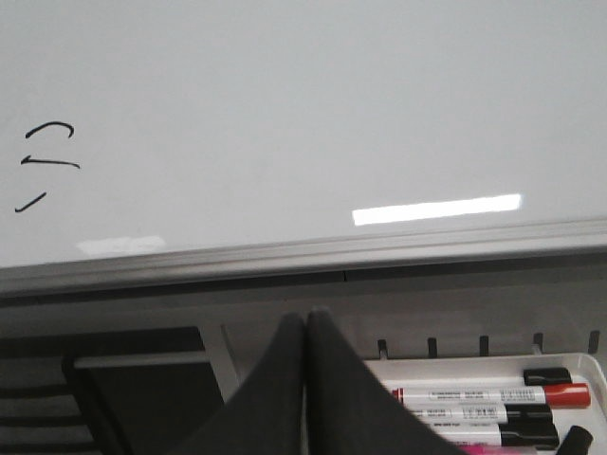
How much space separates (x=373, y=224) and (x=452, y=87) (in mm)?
101

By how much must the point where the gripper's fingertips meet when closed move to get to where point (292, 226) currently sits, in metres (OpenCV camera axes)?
(-0.011, -0.026, 0.195)

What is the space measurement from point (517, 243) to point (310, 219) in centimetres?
12.9

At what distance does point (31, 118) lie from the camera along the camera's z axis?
0.358 metres

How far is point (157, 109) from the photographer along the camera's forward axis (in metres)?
0.337

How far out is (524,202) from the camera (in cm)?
28.5

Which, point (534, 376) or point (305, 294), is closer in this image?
point (305, 294)

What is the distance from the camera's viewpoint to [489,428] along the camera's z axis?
33.9 centimetres

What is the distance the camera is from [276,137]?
318mm

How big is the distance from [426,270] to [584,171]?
0.110 metres

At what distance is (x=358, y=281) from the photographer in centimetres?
31.6

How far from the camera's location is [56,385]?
0.444m

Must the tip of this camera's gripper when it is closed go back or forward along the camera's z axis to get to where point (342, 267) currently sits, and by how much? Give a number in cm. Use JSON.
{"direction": "forward", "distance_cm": 18.6}

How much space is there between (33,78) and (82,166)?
0.267ft

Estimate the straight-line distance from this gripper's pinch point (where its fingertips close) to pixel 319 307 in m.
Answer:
0.236

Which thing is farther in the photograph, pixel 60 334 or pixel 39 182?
pixel 60 334

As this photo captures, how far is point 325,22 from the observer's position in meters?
0.315

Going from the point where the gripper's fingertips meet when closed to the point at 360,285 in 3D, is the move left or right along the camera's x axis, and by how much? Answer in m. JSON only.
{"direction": "right", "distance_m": 0.036}

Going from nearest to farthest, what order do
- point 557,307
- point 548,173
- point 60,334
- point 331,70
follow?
point 548,173 → point 331,70 → point 557,307 → point 60,334

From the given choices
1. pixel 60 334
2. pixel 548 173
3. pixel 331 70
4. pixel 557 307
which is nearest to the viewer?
pixel 548 173

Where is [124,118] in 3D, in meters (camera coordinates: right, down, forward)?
(-0.134, -0.072, 0.342)

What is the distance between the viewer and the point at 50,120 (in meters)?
0.355

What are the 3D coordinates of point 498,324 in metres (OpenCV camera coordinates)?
(0.148, 0.083, 0.361)

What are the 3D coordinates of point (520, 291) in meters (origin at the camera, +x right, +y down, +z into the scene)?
(0.147, 0.051, 0.323)

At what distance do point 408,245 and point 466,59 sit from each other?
124mm

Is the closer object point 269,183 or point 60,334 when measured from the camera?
point 269,183

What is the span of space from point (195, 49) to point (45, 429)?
1.332 feet
